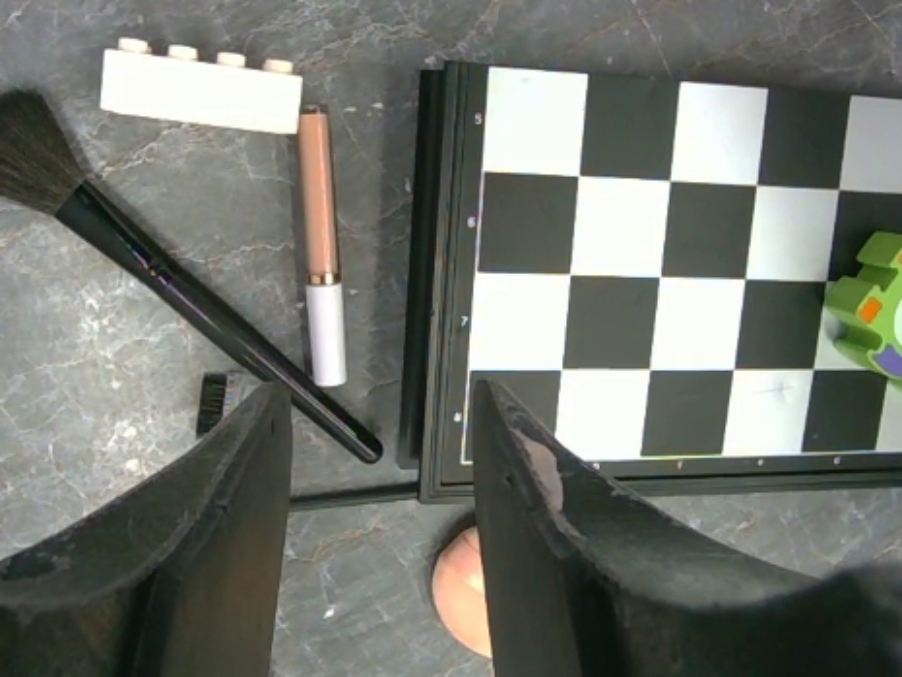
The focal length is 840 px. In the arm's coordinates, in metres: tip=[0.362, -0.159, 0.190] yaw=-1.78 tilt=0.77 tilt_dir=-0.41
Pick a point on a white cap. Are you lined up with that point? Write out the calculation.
White cap: pixel (326, 340)
Where the gripper would land if lowered vertically: (297, 281)
Offset right in the picture ≈ 0.010 m
Offset up in the picture ≈ -0.021 m
Picture right, in the arm's axes = (cos(yaw), sin(yaw)) = (cos(-1.78), sin(-1.78)) = (-0.208, -0.978)
Picture up, in the arm's axes = (-sin(yaw), cos(yaw)) = (0.978, -0.208)
Move = offset right × picture right + offset up × picture up = 0.010 × (-0.208, -0.978) + (-0.021) × (0.978, -0.208) = (-0.023, -0.005) m
Target = tip + move = (0.362, -0.159) + (-0.023, -0.005) = (0.339, -0.164) m
Distance to move = √((-0.023)² + (-0.005)²) = 0.024 m
Lined up (within 0.02 m)? 0.024 ≥ 0.02, so no
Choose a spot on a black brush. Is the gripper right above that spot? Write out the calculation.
Black brush: pixel (18, 156)
Where the gripper would land if lowered vertically: (297, 281)
Offset right in the picture ≈ -0.094 m
Offset up in the picture ≈ 0.047 m
Picture right, in the arm's axes = (cos(yaw), sin(yaw)) = (cos(-1.78), sin(-1.78)) = (-0.208, -0.978)
Picture up, in the arm's axes = (-sin(yaw), cos(yaw)) = (0.978, -0.208)
Move = offset right × picture right + offset up × picture up = -0.094 × (-0.208, -0.978) + 0.047 × (0.978, -0.208) = (0.066, 0.082) m
Target = tip + move = (0.362, -0.159) + (0.066, 0.082) = (0.428, -0.077) m
Distance to move = √(0.066² + 0.082²) = 0.105 m
Lined up (within 0.02 m)? 0.105 ≥ 0.02, so no
